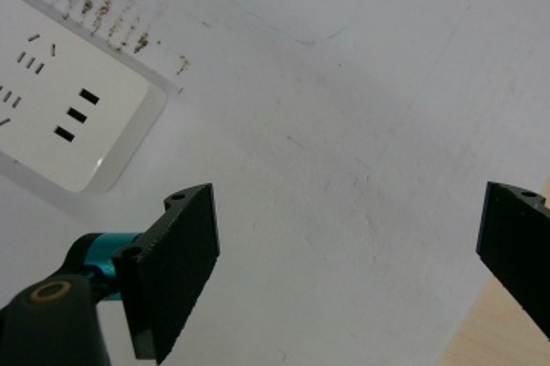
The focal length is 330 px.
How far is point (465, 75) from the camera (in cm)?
25.0
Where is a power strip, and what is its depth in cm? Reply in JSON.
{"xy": [58, 115], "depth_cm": 20.4}
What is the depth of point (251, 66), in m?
0.240
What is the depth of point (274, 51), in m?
0.241
